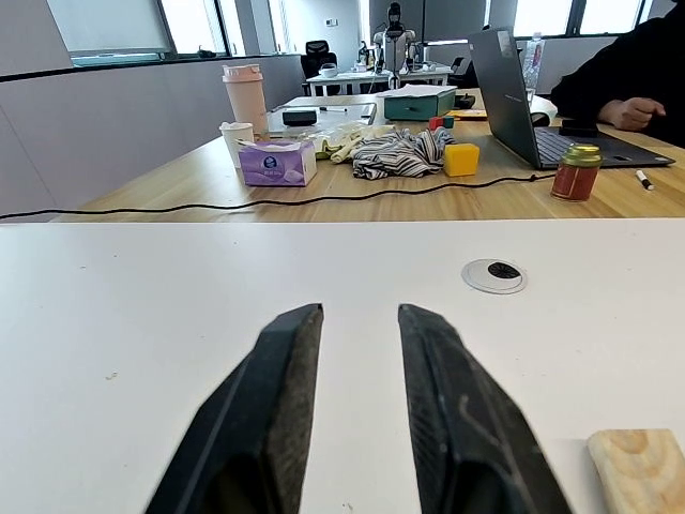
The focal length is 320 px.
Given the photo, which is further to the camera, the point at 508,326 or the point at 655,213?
the point at 655,213

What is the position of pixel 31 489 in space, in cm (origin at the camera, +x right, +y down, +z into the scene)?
(-18.3, 11.9, 17.9)

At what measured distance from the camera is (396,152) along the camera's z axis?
0.604 metres

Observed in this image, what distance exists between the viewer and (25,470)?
0.188 metres

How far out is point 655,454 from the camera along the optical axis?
0.153m

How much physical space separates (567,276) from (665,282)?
80 mm

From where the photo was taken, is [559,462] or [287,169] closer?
[559,462]

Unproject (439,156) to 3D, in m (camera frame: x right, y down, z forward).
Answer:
(0.168, -0.242, 0.628)

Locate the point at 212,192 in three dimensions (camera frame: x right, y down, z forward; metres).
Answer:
(-0.253, -0.162, 0.587)

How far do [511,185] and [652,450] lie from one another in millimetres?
459

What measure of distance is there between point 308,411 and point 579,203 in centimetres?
51.8

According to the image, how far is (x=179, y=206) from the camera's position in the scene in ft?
1.750

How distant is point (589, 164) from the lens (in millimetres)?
438

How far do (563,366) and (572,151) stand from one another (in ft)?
1.188

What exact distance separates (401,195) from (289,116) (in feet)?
2.092

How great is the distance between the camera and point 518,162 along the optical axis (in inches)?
24.71

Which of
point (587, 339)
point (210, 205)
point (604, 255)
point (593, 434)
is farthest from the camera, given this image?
point (210, 205)

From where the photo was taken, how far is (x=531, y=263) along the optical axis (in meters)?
0.320

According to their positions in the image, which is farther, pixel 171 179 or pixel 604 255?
pixel 171 179

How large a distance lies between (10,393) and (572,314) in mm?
434

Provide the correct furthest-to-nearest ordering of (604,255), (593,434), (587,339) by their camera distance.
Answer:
(604,255)
(587,339)
(593,434)

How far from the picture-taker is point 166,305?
1.002 feet

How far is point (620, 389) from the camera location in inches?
8.10
